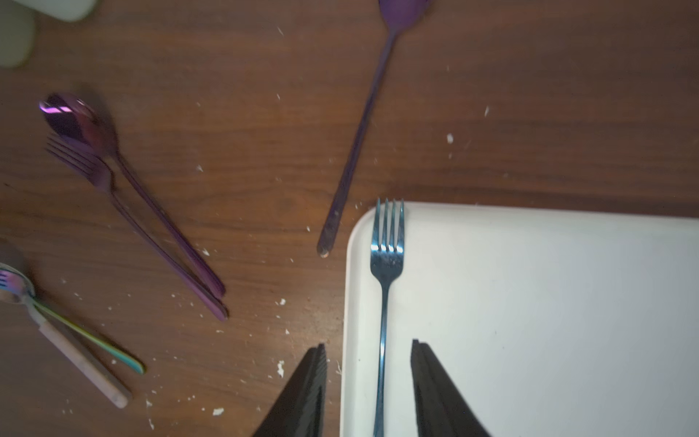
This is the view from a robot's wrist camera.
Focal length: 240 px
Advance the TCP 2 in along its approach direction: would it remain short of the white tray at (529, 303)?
yes
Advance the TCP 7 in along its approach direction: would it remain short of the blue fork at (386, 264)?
no
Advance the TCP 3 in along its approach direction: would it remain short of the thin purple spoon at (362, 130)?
yes
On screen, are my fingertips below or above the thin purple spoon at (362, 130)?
The fingertips appear below the thin purple spoon at (362, 130) in the image.
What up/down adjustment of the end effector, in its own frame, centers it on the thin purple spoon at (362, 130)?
In the gripper frame, the vertical correction needed to align with the thin purple spoon at (362, 130) is 63 mm up.
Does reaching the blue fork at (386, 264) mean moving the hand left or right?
Right.
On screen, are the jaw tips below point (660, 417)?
No.
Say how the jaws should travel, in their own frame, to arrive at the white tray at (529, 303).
In the end effector's own frame, reaching the white tray at (529, 303) takes a move of 115 mm to the right, 31 mm down and 61 mm forward.
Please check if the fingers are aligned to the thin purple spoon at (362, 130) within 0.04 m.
no
